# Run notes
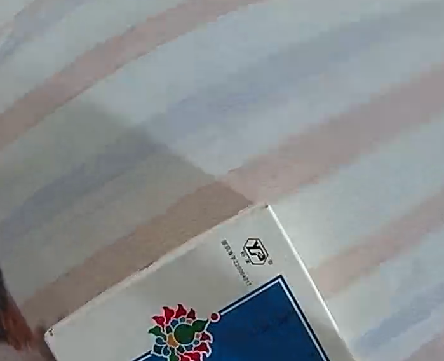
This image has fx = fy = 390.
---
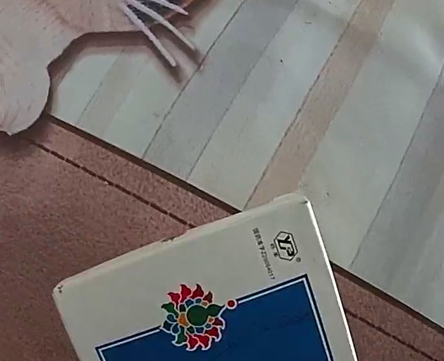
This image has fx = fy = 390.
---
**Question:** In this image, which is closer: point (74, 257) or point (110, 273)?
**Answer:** point (110, 273)

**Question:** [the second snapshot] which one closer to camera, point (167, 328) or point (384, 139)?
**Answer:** point (167, 328)

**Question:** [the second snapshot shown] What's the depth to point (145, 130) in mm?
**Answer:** 157

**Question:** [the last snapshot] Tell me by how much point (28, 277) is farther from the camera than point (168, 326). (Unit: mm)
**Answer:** 58

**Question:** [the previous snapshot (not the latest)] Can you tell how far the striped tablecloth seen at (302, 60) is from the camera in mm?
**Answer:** 147

